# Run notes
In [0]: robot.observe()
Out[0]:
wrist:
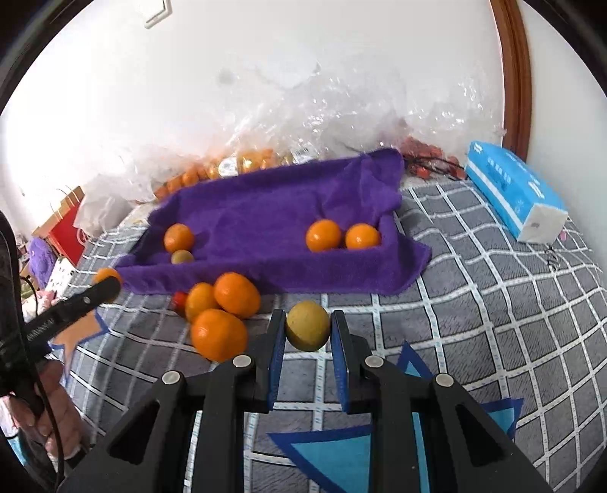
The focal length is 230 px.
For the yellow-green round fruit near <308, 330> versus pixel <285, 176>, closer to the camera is the yellow-green round fruit near <308, 330>.
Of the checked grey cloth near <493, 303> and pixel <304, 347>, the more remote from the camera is the checked grey cloth near <493, 303>.
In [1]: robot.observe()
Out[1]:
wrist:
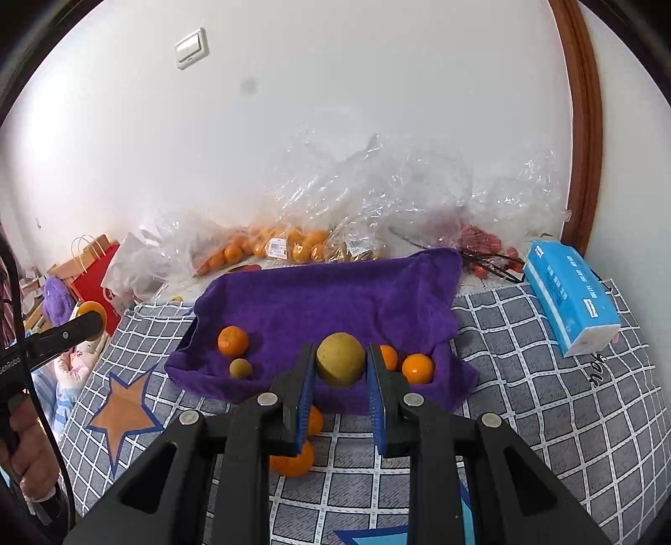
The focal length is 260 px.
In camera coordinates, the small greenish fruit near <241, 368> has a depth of 272 mm.
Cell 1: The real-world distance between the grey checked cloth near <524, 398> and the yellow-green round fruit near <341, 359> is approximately 219 mm.
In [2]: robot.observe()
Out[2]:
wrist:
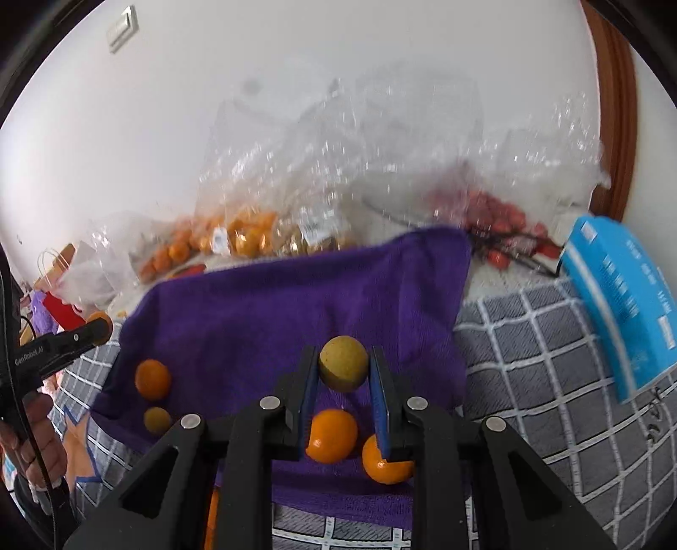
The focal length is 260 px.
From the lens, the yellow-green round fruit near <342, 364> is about 105 mm away.
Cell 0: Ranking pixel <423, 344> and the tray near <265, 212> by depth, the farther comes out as the tray near <265, 212>.
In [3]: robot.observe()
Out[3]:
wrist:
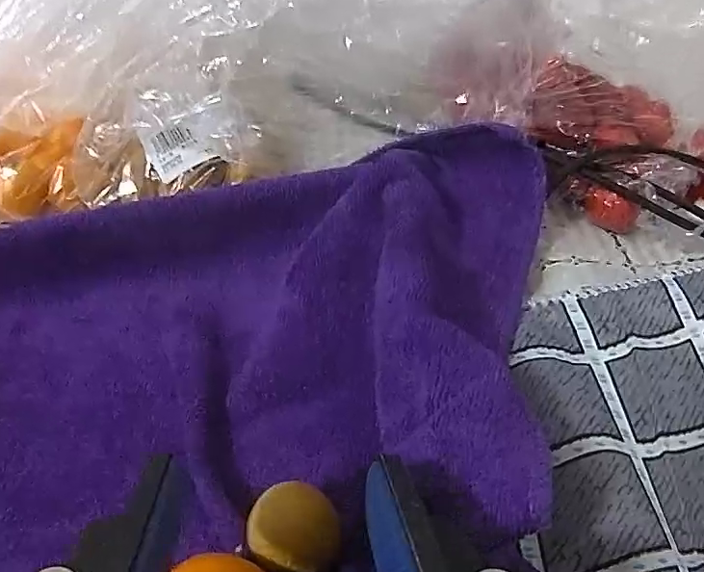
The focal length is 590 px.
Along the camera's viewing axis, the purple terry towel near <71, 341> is 220 mm out.
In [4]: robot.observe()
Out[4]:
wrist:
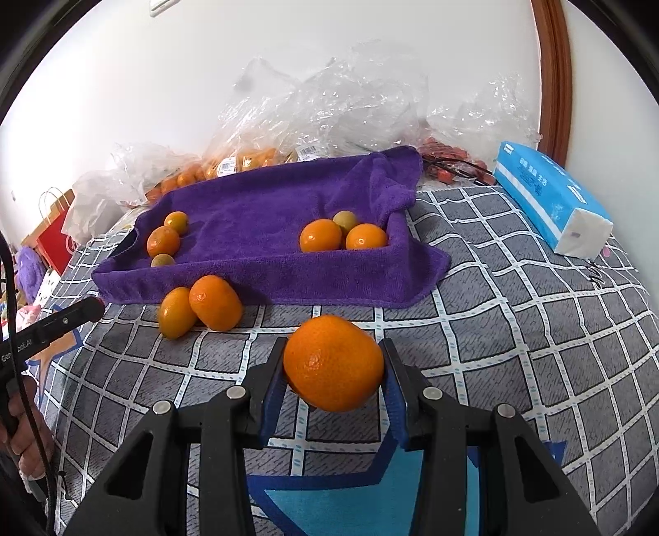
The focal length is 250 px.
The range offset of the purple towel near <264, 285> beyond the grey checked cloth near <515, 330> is 51 mm.
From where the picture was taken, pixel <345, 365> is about 90 mm away.
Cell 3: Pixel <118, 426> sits 186 mm from the camera.
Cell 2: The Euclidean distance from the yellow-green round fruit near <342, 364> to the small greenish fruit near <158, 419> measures 189 mm.
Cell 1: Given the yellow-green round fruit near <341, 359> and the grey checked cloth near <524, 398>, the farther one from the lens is the grey checked cloth.
